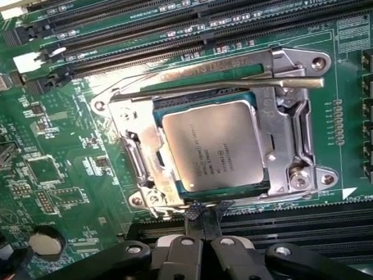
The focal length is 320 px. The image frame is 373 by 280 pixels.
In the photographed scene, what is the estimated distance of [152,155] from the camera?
0.15 meters

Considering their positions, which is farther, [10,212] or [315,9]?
[10,212]

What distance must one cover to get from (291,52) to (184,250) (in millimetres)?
83

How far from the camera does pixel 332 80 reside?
0.13 m

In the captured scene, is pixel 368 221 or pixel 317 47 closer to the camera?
pixel 317 47

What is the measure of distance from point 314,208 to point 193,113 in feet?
0.26

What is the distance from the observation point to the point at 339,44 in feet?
0.40

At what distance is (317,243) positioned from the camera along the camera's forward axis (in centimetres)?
16.8

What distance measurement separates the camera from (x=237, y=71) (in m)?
0.13

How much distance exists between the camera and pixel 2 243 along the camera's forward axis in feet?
0.70

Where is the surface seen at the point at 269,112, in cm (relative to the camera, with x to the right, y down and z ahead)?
(3.3, -1.1, 13.1)

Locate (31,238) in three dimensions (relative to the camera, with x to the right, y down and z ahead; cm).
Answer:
(-9.2, 5.9, 19.1)

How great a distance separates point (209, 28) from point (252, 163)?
60mm

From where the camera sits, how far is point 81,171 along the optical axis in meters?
0.17

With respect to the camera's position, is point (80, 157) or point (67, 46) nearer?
point (67, 46)

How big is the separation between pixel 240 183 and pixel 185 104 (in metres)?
0.04

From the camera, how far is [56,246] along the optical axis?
0.19 m

